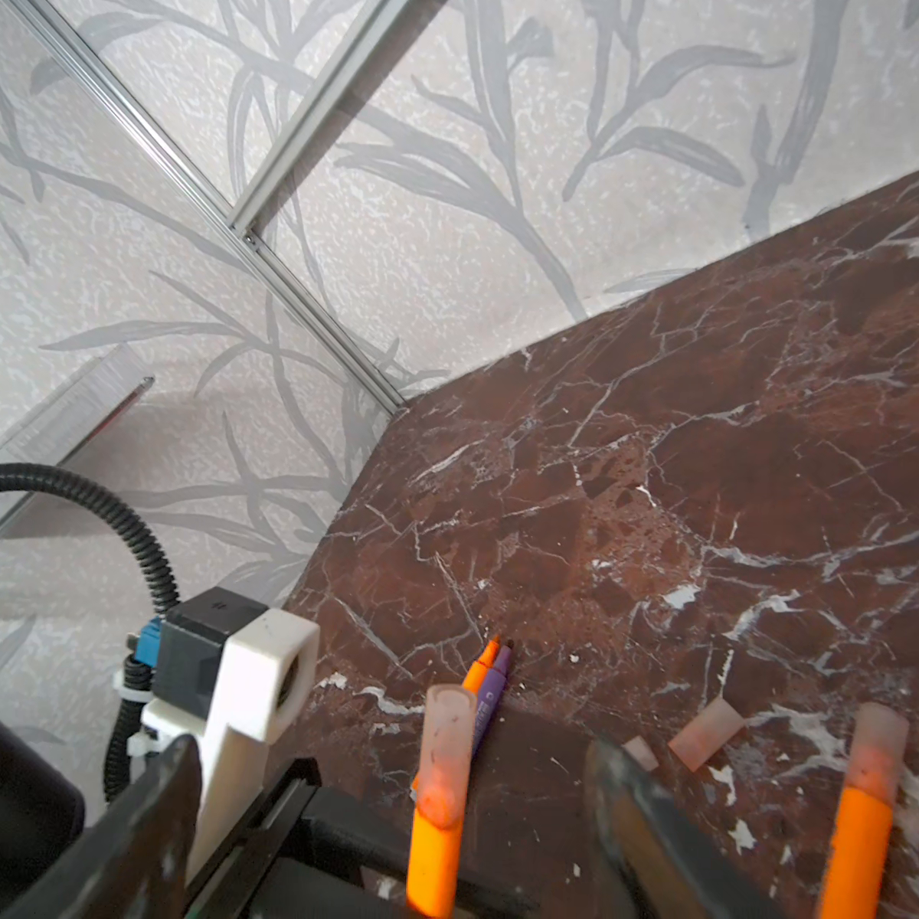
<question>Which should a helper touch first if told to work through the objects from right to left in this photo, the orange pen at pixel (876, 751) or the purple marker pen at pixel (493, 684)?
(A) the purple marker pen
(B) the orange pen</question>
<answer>(B) the orange pen</answer>
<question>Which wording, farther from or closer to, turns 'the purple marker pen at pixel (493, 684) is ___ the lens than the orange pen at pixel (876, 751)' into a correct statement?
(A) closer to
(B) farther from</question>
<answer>(B) farther from</answer>
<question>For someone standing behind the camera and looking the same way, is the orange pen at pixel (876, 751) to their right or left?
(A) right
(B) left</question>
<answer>(A) right</answer>
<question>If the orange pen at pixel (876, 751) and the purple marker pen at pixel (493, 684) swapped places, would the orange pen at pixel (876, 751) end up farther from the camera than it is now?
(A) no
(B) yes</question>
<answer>(B) yes</answer>
